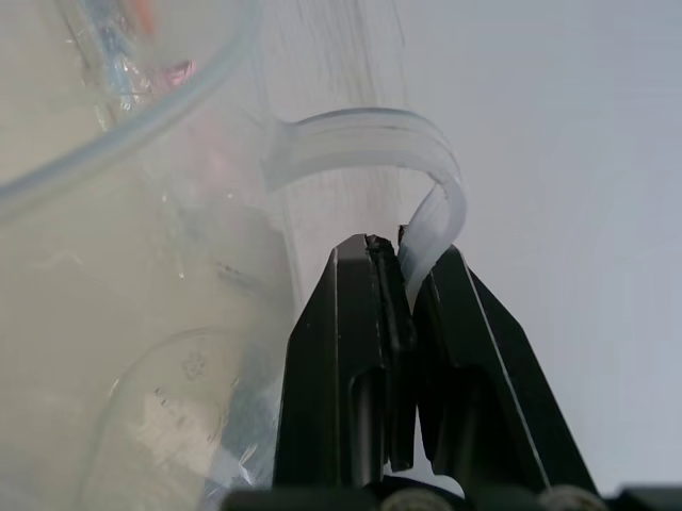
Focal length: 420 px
Q1. Estimate depth: the surface at (483,313). Measure in cm. A rough figure will do.
A1. Around 6 cm.

Q2. Find the real distance, not the image one, between the surface at (483,313) and the surface at (337,256). Measure in cm. A rough figure will do.
A2. Around 3 cm.

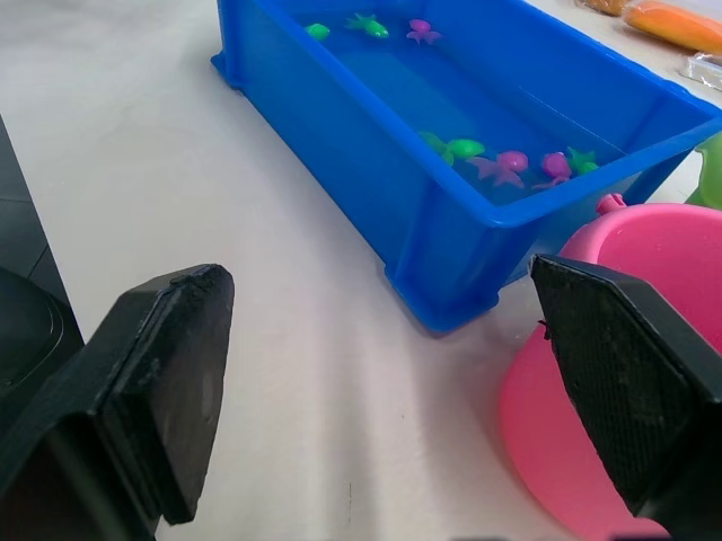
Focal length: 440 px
Q3. Estimate depth: the surface at (283,479). Measure in cm. A rough figure will do.
A3. Around 15 cm.

Q4. Find the real distance, not the image one, between the surface at (219,100) and the surface at (283,479). Measure in cm. A rough figure will do.
A4. Around 26 cm.

